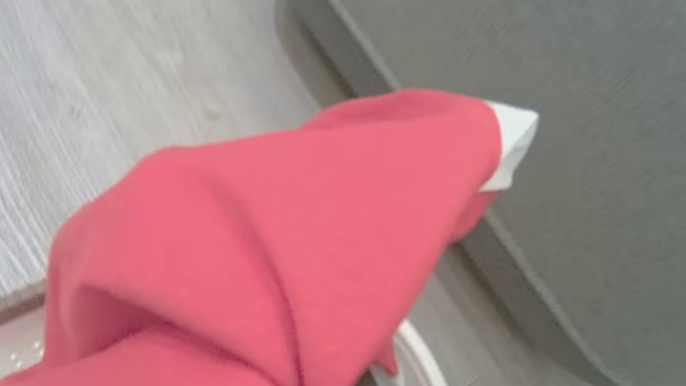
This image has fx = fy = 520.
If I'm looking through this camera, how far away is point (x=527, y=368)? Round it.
50 centimeters or so.
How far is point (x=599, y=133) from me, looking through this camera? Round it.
Close to 32 centimeters.
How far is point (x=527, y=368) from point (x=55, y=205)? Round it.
That's roughly 45 centimeters.
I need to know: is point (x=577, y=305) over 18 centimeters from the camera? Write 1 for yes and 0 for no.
1
